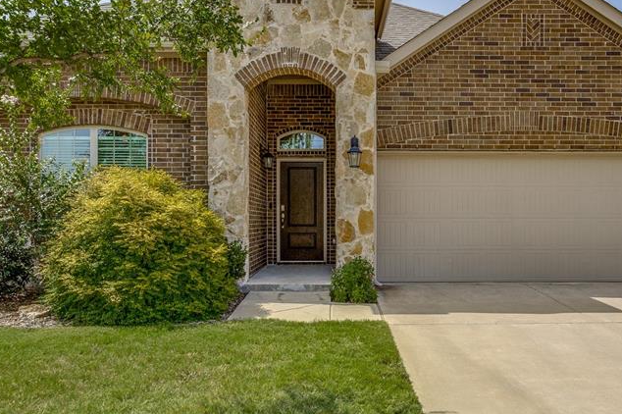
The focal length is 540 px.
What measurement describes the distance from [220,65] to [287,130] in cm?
289

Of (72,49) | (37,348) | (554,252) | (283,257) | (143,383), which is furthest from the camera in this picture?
(283,257)

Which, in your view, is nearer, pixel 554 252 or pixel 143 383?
pixel 143 383

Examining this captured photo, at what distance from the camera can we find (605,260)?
9525 mm

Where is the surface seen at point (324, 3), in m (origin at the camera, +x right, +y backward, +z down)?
(0.21, -8.24, -3.18)

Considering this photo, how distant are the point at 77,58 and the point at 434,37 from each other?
6.91m

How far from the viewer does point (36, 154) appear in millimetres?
8277

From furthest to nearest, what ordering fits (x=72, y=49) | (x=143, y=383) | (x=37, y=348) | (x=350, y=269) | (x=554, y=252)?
(x=554, y=252)
(x=350, y=269)
(x=37, y=348)
(x=143, y=383)
(x=72, y=49)

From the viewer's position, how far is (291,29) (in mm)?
8238

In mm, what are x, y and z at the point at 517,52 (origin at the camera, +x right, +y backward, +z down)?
(3507, -9023, -2631)

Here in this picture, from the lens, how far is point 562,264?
9506 mm

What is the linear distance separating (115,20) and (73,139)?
6.38 metres

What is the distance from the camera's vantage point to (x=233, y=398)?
3888 mm

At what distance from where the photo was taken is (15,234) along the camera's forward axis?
7.52 metres

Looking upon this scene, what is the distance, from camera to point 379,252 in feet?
30.7

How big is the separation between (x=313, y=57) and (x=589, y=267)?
6.05 metres

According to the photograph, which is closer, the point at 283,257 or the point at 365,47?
the point at 365,47

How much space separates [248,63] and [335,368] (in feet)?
17.4

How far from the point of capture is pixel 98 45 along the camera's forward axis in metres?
3.08

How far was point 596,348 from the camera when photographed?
538cm

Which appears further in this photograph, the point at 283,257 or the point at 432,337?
the point at 283,257

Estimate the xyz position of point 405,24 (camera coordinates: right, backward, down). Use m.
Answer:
(2.06, -11.53, -3.99)

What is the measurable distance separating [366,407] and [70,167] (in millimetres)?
7081
